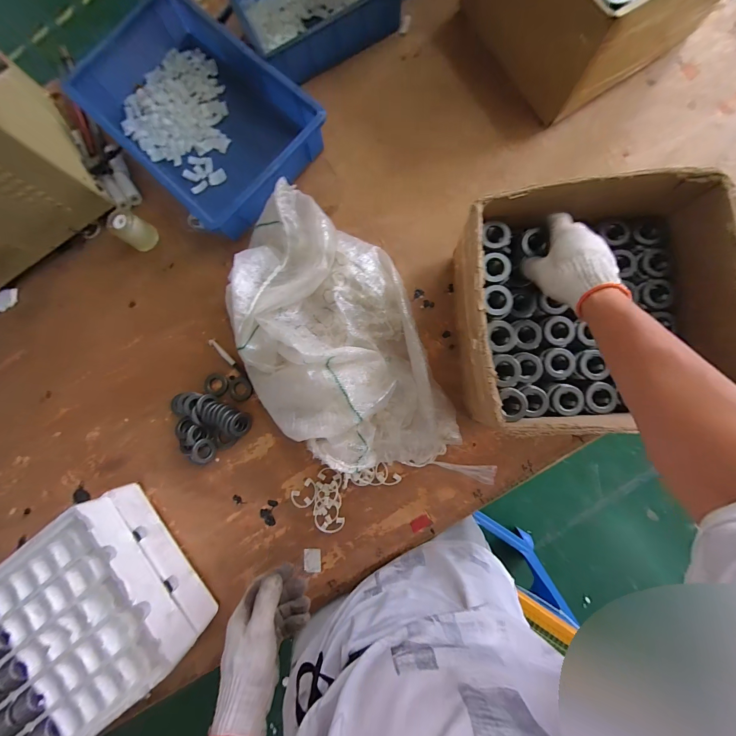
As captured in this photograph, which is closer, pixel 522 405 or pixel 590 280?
pixel 590 280

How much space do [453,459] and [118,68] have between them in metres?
0.994

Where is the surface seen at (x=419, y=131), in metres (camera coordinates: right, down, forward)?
(0.100, -0.462, 0.620)

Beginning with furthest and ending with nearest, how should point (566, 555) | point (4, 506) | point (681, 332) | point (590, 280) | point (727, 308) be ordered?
1. point (566, 555)
2. point (4, 506)
3. point (681, 332)
4. point (727, 308)
5. point (590, 280)

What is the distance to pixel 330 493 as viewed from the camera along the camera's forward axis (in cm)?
56.9

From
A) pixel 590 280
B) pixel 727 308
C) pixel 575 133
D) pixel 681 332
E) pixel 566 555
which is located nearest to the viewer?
pixel 590 280

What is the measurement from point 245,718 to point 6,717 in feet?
1.675

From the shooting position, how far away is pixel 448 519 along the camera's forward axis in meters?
0.557

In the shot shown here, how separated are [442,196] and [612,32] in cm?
28.7

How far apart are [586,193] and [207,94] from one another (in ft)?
2.415

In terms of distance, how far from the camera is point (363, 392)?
502 mm

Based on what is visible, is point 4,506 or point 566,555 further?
point 566,555

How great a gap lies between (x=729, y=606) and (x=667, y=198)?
47.5 centimetres

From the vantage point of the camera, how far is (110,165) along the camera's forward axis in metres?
0.636

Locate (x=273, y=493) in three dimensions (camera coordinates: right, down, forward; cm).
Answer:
(-17.7, 23.4, 59.3)

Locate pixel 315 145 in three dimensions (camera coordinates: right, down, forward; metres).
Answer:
(-0.098, -0.413, 0.588)

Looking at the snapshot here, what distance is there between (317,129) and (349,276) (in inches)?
10.66

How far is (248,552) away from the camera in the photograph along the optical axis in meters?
0.594

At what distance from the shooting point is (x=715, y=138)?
1.853 ft

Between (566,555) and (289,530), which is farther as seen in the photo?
(566,555)

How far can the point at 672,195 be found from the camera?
1.380ft

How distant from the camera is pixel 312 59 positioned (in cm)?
60.7

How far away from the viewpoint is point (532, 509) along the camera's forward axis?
122.4 centimetres
